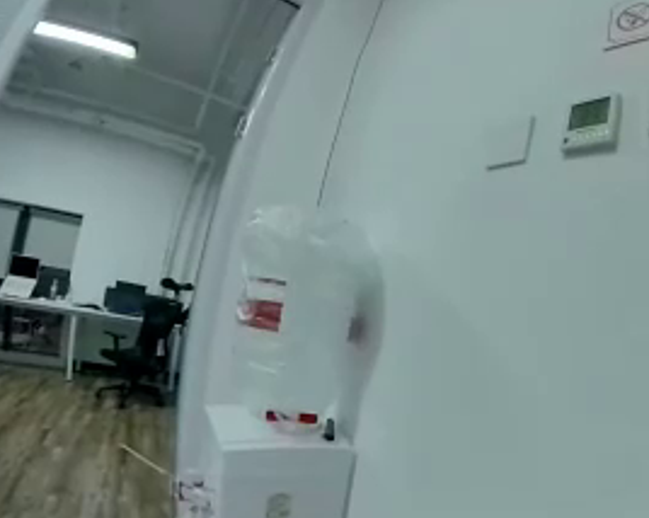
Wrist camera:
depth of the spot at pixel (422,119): 90 centimeters
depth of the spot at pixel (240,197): 145 centimeters
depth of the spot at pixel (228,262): 141 centimeters
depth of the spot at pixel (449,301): 61 centimeters
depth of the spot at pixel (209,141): 498 centimeters
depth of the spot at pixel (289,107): 150 centimeters
